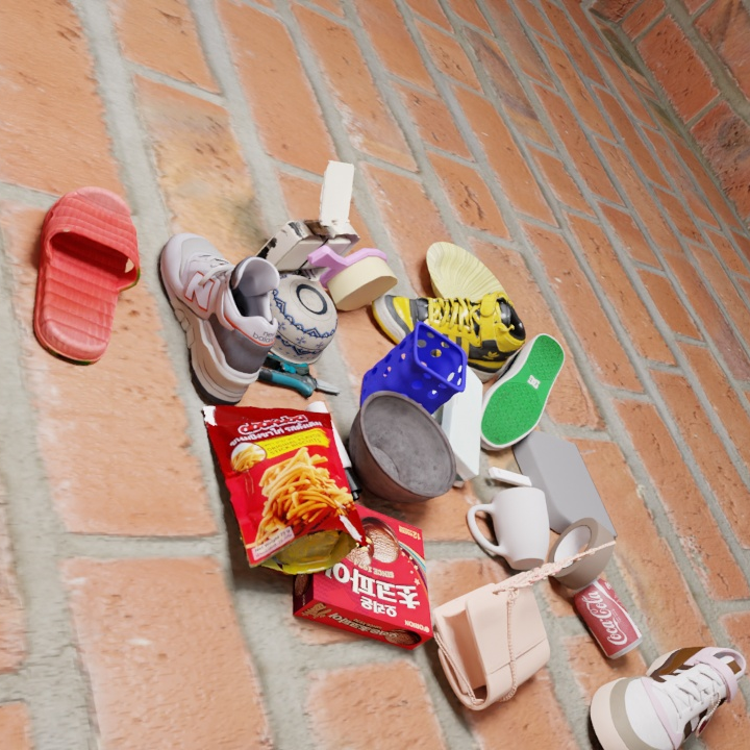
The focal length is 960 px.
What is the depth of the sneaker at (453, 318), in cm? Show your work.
Opposite edges: (383, 334), (525, 331)
Real size across the line of sight ≈ 20.5 cm
Size in the image = sqrt((525 - 383)^2 + (334 - 331)^2) = 142 px
Distance = focal length * real size / size in the image = 960 * 20.5 / 142 = 138.6 cm
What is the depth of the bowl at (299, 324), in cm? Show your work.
Opposite edges: (302, 275), (302, 363)
Real size across the line of sight ≈ 10.9 cm
Size in the image = 363 - 275 = 88 px
Distance = focal length * real size / size in the image = 960 * 10.9 / 88 = 118.9 cm
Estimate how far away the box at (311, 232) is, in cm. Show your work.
Opposite edges: (353, 166), (275, 266)
Real size across the line of sight ≈ 16.2 cm
Size in the image = sqrt((353 - 275)^2 + (266 - 166)^2) = 127 px
Distance = focal length * real size / size in the image = 960 * 16.2 / 127 = 122.5 cm
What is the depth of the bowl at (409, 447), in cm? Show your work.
Opposite edges: (399, 393), (399, 503)
Real size across the line of sight ≈ 13.0 cm
Size in the image = 503 - 393 = 110 px
Distance = focal length * real size / size in the image = 960 * 13.0 / 110 = 113.5 cm
